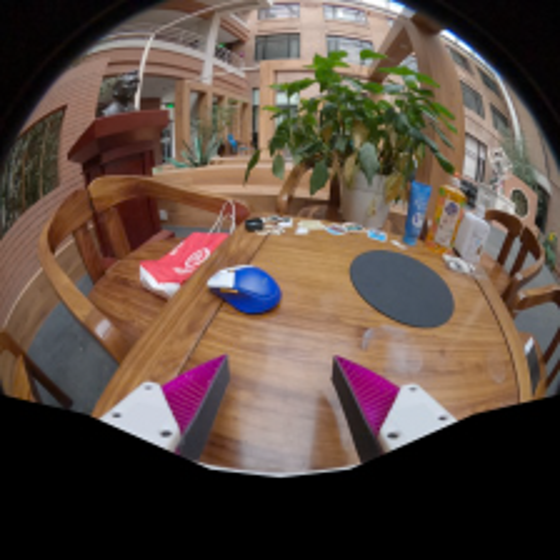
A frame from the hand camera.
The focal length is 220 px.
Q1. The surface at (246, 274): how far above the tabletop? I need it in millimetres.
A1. 39 mm

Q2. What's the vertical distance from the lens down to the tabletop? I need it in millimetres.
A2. 209 mm

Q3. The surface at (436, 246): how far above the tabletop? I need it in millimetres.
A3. 17 mm

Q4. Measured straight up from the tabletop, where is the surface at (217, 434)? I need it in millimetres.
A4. 0 mm

